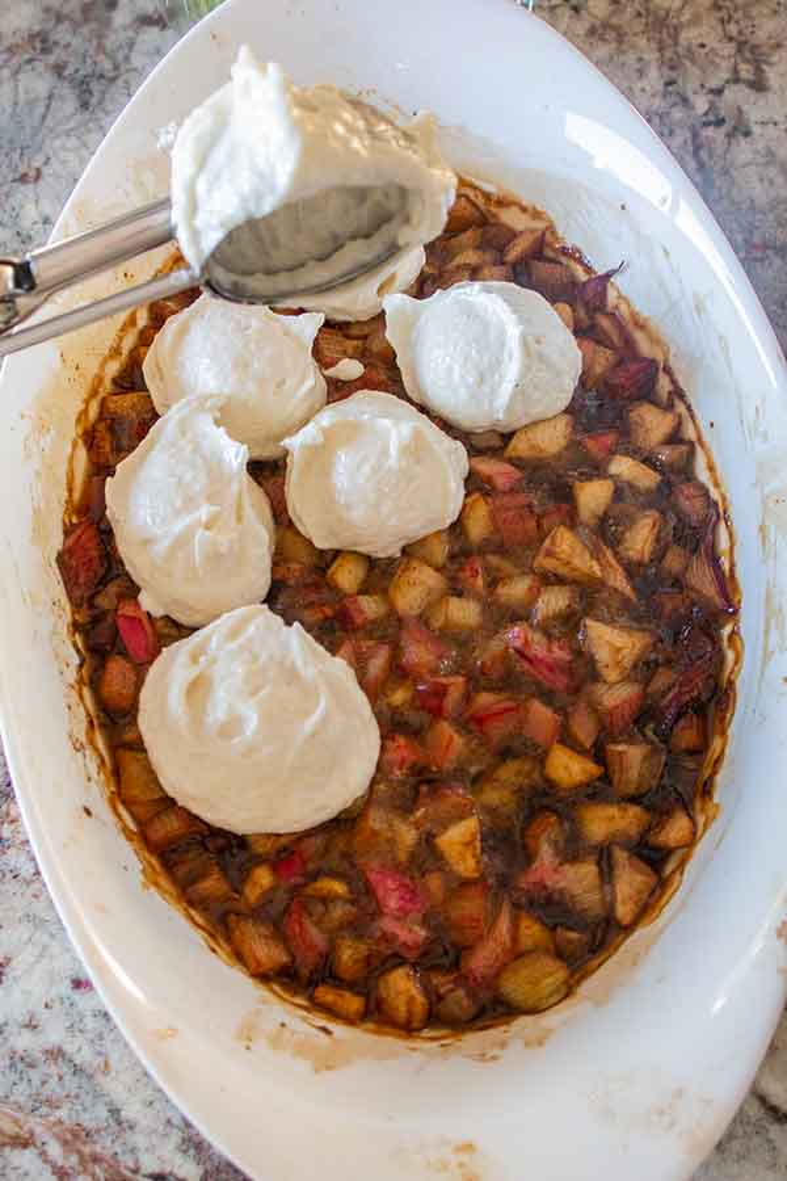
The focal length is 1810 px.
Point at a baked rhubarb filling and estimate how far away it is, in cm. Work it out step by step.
Location: (466, 675)
Endpoints: (367, 1016), (577, 255)
Apparent size = sqrt((577 - 367)^2 + (1016 - 255)^2) = 789 px
Real size ≈ 23.9 cm
Depth = focal length * real size / apparent size = 1810 * 23.9 / 789 = 54.8 cm
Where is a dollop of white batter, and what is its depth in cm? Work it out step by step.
Location: (257, 726)
Endpoints: (152, 668), (367, 784)
Apparent size = sqrt((367 - 152)^2 + (784 - 668)^2) = 244 px
Real size ≈ 7.0 cm
Depth = focal length * real size / apparent size = 1810 * 7.0 / 244 = 51.9 cm
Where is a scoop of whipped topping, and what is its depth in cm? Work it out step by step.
Location: (306, 190)
Endpoints: (175, 148), (440, 230)
Apparent size = sqrt((440 - 175)^2 + (230 - 148)^2) = 277 px
Real size ≈ 7.0 cm
Depth = focal length * real size / apparent size = 1810 * 7.0 / 277 = 45.7 cm
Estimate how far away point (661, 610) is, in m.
0.568
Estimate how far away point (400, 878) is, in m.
0.524
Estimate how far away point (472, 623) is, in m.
0.556
